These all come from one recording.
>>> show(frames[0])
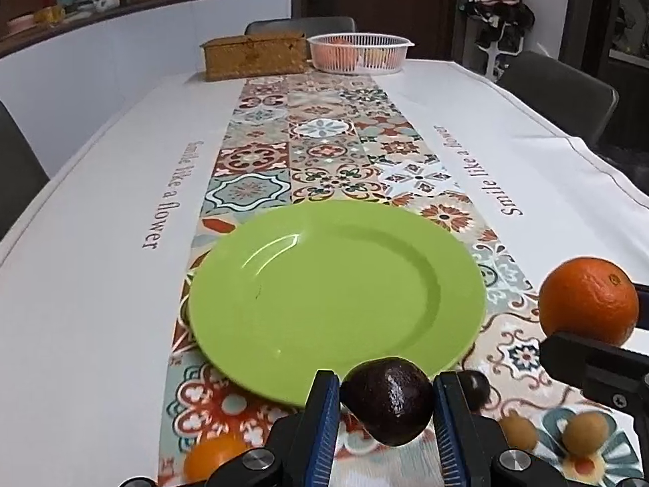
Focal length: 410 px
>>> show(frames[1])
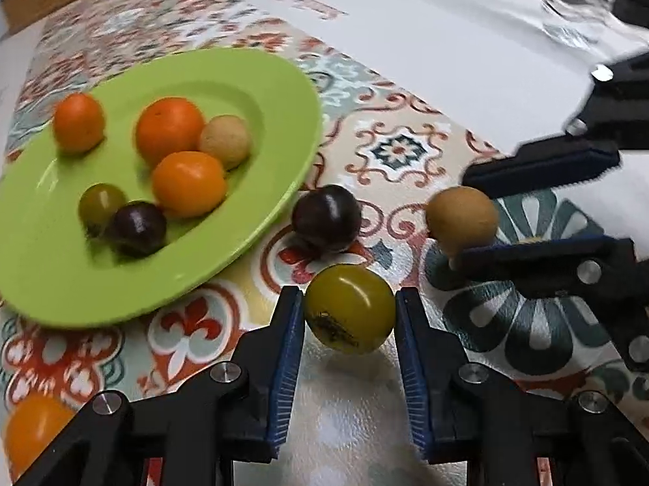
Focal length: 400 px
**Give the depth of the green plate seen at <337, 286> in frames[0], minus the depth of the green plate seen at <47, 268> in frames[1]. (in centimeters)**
16.4

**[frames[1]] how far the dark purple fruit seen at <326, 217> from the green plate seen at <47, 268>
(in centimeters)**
14.5

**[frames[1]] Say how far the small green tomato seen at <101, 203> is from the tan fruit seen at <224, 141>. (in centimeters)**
6.9

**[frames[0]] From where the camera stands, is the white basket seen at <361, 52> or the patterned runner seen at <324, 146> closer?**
patterned runner

